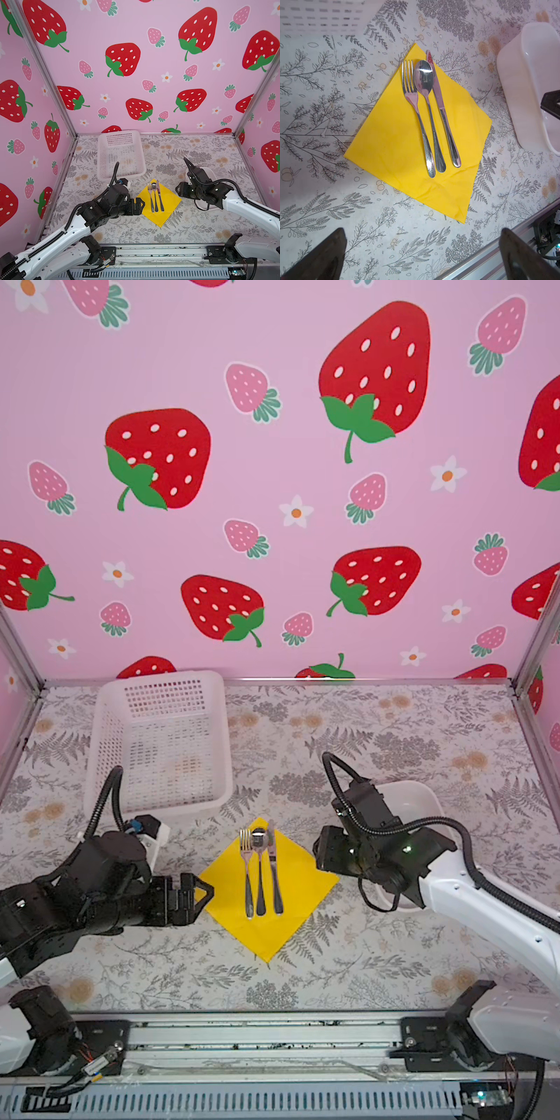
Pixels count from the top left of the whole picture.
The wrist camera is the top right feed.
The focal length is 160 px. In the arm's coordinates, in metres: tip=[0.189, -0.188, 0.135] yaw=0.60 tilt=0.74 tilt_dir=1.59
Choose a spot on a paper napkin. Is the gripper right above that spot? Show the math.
Paper napkin: pixel (394, 146)
Going straight down, the gripper lands at: (378, 200)
Offset right in the image ~ 0.019 m
Offset up in the image ~ 0.068 m
Image right, in the arm's axes = (cos(yaw), sin(yaw)) = (cos(0.60), sin(0.60)) = (0.825, 0.565)
Image up, in the arm's axes = (-sin(yaw), cos(yaw)) = (-0.565, 0.825)
Move = offset right * image right + offset up * image up = 0.019 * (0.825, 0.565) + 0.068 * (-0.565, 0.825) = (-0.023, 0.067) m
New position = tip + move = (0.189, -0.188) + (-0.023, 0.067) = (0.166, -0.121) m
Distance to move = sqrt((-0.023)**2 + 0.067**2) = 0.071 m
Lined up (within 0.02 m)? 0.071 >= 0.02, so no
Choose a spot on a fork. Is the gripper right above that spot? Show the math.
Fork: pixel (411, 93)
Going straight down, the gripper lands at: (378, 200)
Offset right in the image ~ 0.042 m
Offset up in the image ~ 0.145 m
Image right, in the arm's axes = (cos(yaw), sin(yaw)) = (cos(0.60), sin(0.60)) = (0.825, 0.565)
Image up, in the arm's axes = (-sin(yaw), cos(yaw)) = (-0.565, 0.825)
Move = offset right * image right + offset up * image up = 0.042 * (0.825, 0.565) + 0.145 * (-0.565, 0.825) = (-0.047, 0.143) m
New position = tip + move = (0.189, -0.188) + (-0.047, 0.143) = (0.142, -0.045) m
Distance to move = sqrt((-0.047)**2 + 0.143**2) = 0.151 m
Lined up (within 0.02 m)? 0.151 >= 0.02, so no
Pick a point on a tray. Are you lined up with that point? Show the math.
Tray: pixel (512, 84)
Going straight down, the gripper lands at: (378, 200)
Offset right in the image ~ 0.242 m
Offset up in the image ~ 0.191 m
Image right, in the arm's axes = (cos(yaw), sin(yaw)) = (cos(0.60), sin(0.60)) = (0.825, 0.565)
Image up, in the arm's axes = (-sin(yaw), cos(yaw)) = (-0.565, 0.825)
Move = offset right * image right + offset up * image up = 0.242 * (0.825, 0.565) + 0.191 * (-0.565, 0.825) = (0.092, 0.294) m
New position = tip + move = (0.189, -0.188) + (0.092, 0.294) = (0.281, 0.106) m
Distance to move = sqrt(0.092**2 + 0.294**2) = 0.308 m
Lined up (within 0.02 m)? 0.308 >= 0.02, so no
